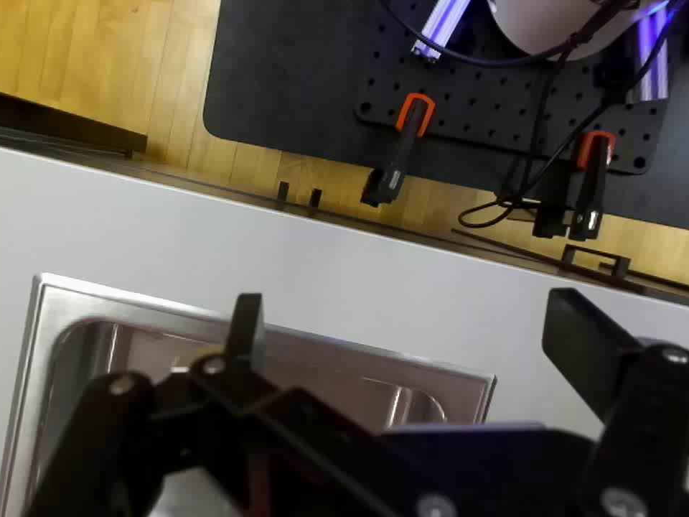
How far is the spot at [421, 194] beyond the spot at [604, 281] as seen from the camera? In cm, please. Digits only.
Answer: 76.3
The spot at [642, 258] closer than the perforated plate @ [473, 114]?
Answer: nope
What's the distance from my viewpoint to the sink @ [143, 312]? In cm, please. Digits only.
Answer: 51.9
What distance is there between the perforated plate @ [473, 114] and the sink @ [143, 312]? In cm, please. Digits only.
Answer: 38.6
